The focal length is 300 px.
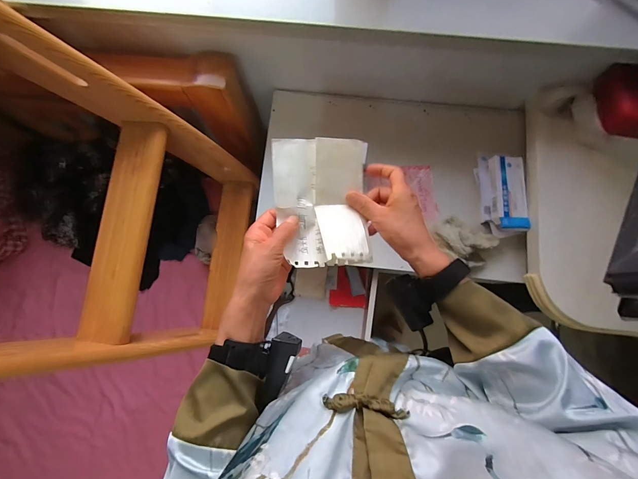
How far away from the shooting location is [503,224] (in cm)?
60.9

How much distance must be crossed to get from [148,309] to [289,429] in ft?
2.73

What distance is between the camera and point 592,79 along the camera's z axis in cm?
58.4

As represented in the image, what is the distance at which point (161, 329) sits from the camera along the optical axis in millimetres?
913

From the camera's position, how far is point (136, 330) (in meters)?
0.89

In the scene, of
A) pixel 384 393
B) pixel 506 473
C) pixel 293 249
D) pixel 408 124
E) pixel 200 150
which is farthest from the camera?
pixel 408 124

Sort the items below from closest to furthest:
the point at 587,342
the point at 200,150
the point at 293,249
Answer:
the point at 293,249 → the point at 200,150 → the point at 587,342

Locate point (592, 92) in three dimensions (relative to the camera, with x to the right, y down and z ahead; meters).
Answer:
(0.520, -0.278, 0.587)

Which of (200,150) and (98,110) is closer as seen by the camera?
(98,110)

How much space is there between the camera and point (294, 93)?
0.70 meters

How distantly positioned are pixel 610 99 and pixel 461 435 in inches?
25.88

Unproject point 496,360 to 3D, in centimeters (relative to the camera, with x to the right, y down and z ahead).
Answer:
(18.0, 12.2, 30.9)

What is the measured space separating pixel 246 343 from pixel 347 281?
0.43 meters

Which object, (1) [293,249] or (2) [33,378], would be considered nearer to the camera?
(1) [293,249]

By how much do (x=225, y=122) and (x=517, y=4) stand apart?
2.045 ft

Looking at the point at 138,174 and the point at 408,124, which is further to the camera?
the point at 408,124

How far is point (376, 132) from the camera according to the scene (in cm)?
74.8

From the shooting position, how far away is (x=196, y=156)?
0.61 meters

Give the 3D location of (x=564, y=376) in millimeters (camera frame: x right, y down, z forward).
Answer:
(233, 130, 289)

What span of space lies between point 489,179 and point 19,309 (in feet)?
4.25

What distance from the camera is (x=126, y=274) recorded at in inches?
18.48

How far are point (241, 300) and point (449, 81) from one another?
0.64m

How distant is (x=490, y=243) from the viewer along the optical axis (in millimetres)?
623
